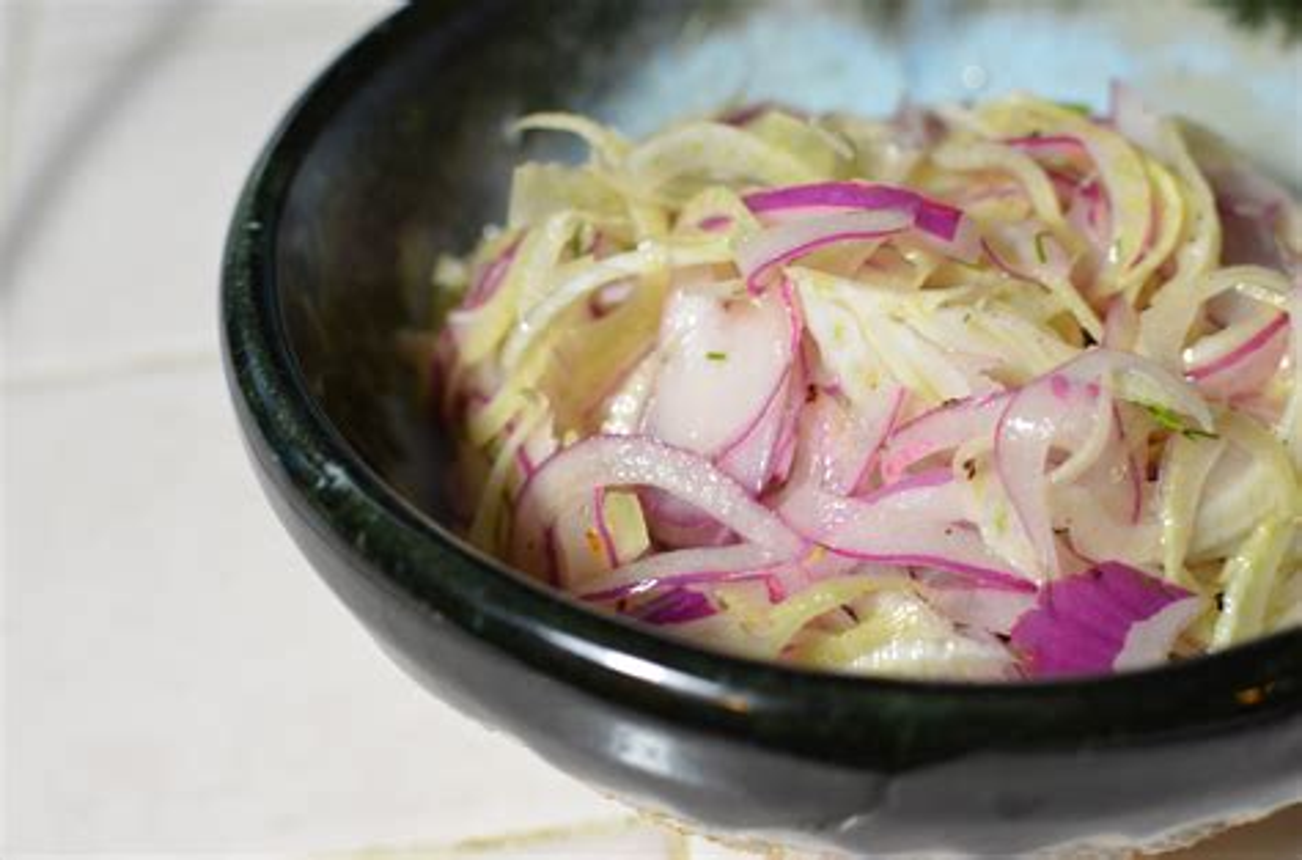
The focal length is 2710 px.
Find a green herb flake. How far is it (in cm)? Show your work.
Position in the image: (1174, 421)
Opposite edges: (1141, 405), (1215, 438)
Size in the image = sqrt((1215 - 1141)^2 + (438 - 405)^2) = 81 px
Physical size ≈ 1.2 cm
Distance from the camera = focal length * physical size / size in the image = 2710 * 1.2 / 81 = 40.1 cm
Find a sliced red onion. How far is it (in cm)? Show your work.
Position in the image: (638, 471)
Opposite edges: (523, 487), (803, 542)
Size in the image = sqrt((803 - 523)^2 + (542 - 487)^2) = 285 px
Physical size ≈ 4.4 cm
Distance from the camera = focal length * physical size / size in the image = 2710 * 4.4 / 285 = 41.8 cm
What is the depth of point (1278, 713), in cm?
34.2
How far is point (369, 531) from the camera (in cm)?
37.0
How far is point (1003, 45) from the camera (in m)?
0.533
